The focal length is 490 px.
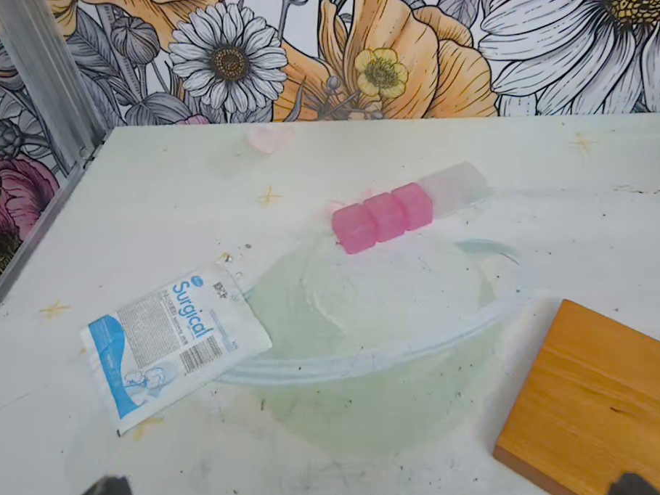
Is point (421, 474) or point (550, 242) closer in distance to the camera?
point (421, 474)

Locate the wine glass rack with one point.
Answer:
[634,397]

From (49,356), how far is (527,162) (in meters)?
0.445

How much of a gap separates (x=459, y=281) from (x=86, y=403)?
0.930ft

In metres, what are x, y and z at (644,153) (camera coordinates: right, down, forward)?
(0.322, -0.090, 0.470)

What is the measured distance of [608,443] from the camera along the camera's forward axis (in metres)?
0.274

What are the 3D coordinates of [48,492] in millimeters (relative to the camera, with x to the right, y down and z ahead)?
(-169, 138, 319)

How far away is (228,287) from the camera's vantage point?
406mm

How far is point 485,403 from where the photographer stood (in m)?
0.322

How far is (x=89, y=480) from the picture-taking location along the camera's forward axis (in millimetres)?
322

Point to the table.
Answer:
[521, 170]

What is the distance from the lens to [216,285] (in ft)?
1.342

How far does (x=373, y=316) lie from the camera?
14.89 inches

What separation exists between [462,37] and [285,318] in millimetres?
334

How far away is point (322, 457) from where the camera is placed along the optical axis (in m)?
0.312

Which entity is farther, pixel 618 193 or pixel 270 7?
pixel 270 7

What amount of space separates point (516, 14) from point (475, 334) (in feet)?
1.054

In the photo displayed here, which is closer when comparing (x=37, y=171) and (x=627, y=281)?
(x=627, y=281)

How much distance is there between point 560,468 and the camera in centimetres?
27.0
